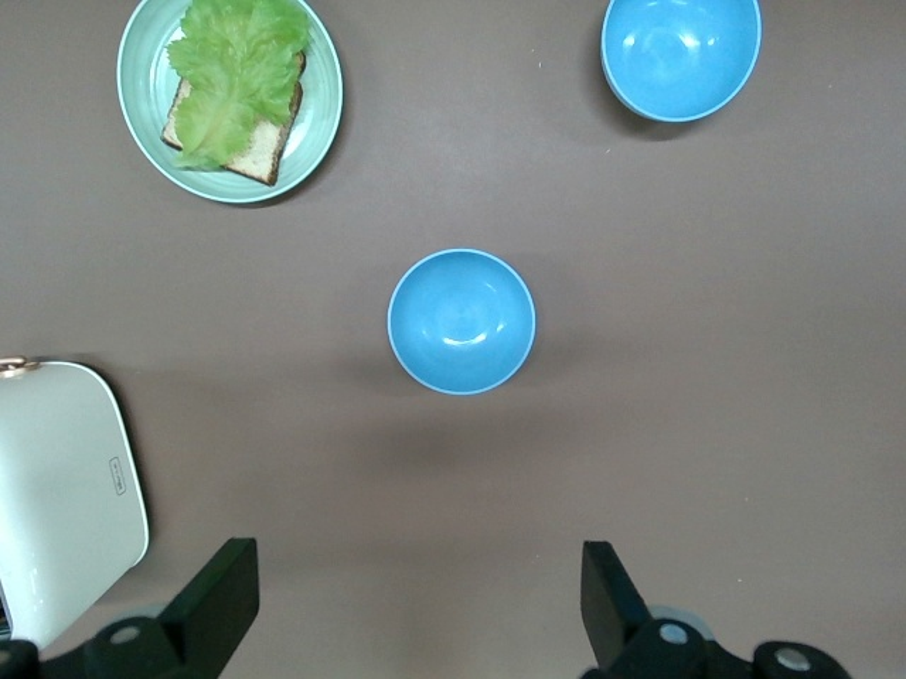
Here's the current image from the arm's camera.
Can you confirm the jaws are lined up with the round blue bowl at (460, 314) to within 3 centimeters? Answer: no
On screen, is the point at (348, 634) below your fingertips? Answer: Yes.
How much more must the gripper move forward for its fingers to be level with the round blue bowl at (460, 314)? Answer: Estimated 14.9 inches.
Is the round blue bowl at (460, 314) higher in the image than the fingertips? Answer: Yes.
